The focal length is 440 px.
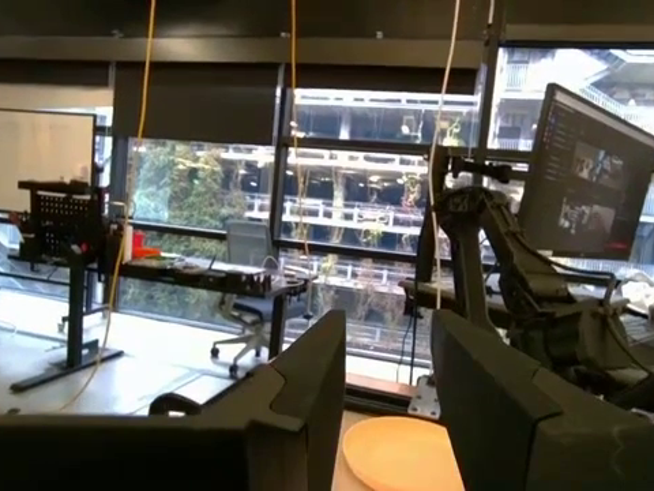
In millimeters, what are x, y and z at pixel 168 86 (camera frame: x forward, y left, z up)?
(3579, 1265, 1269)

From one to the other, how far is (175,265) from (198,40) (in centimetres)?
210.1

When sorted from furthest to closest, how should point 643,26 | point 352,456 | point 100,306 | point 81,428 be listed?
1. point 100,306
2. point 643,26
3. point 352,456
4. point 81,428

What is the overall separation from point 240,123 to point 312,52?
30.11 inches

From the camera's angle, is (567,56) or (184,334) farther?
(184,334)

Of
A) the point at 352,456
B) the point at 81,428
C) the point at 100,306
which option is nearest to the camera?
the point at 81,428

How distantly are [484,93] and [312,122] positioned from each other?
4.130ft

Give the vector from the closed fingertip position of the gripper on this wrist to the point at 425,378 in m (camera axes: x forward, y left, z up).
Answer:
(0.705, -0.170, -0.228)

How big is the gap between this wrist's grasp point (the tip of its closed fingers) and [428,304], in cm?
110.9

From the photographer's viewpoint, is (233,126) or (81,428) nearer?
(81,428)

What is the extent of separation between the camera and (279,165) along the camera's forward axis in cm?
343.8

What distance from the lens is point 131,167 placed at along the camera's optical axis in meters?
3.679

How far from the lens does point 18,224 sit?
2.332 meters

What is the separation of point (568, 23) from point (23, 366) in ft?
13.474

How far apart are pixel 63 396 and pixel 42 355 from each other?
2.204 feet

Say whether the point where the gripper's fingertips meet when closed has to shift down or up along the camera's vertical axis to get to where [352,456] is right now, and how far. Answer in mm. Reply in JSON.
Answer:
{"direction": "down", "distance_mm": 256}

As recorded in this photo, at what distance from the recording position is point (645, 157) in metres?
1.121

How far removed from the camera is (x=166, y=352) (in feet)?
10.408

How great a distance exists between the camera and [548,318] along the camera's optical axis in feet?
1.716

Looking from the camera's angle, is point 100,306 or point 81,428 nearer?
point 81,428

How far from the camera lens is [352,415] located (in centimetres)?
70.4

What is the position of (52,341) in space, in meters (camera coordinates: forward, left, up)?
(3.171, 1.938, -0.680)

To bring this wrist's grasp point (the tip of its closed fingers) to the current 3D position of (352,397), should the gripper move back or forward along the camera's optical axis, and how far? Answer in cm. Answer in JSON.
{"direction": "forward", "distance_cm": 63.4}

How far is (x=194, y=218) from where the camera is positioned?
3600 mm

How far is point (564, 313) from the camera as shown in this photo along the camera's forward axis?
50.9 cm

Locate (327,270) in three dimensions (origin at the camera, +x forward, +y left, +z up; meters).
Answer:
(3.422, -0.009, -0.196)

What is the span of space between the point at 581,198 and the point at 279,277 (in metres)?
1.605
